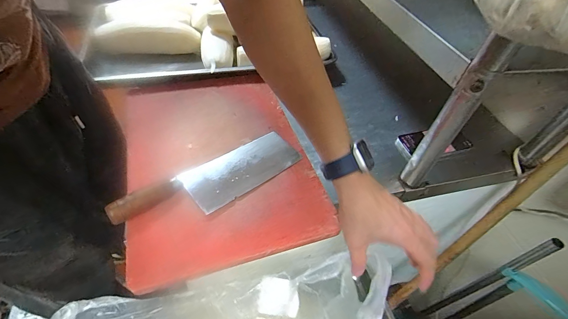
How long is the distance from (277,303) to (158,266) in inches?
6.95

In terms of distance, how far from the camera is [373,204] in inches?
13.06

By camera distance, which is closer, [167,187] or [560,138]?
[167,187]

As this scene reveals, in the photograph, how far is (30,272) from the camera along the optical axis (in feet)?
1.580

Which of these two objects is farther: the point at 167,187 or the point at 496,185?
the point at 496,185

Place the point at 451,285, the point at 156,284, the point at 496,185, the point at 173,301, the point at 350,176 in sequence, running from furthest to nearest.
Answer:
1. the point at 451,285
2. the point at 496,185
3. the point at 173,301
4. the point at 156,284
5. the point at 350,176

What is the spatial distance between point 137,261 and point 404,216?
1.119 feet

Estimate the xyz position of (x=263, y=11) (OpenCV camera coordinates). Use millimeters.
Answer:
(-21, -152, 303)

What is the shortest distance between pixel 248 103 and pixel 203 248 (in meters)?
0.335

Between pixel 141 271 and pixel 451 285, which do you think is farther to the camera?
pixel 451 285

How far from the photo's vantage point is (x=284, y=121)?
604 mm

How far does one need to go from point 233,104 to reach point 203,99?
0.234ft

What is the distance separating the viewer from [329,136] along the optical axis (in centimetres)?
33.1

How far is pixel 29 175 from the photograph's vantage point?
0.401 meters

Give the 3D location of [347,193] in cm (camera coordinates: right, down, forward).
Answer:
(7.2, 3.9, 33.6)

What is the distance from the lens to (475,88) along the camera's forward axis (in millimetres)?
367

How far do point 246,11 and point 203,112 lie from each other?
0.325 m

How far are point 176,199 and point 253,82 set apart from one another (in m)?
0.336

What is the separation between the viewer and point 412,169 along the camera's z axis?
0.509 meters

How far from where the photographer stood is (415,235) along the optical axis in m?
0.333

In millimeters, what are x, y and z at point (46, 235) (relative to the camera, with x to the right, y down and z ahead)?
(-366, 117, 453)

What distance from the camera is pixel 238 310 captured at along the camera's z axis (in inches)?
16.54

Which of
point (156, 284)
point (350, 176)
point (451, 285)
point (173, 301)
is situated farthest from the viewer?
point (451, 285)
